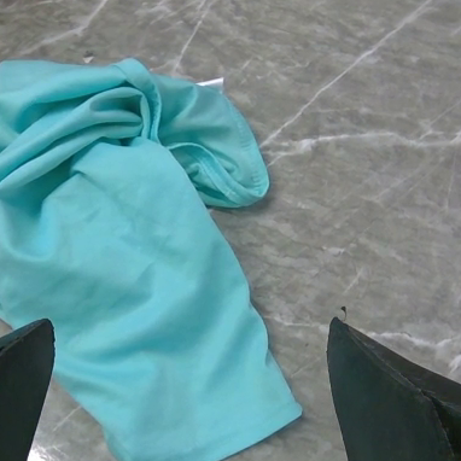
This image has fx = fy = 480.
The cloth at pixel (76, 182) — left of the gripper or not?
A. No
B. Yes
B.

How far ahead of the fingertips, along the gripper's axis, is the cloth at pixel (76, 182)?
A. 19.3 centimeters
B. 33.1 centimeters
A.

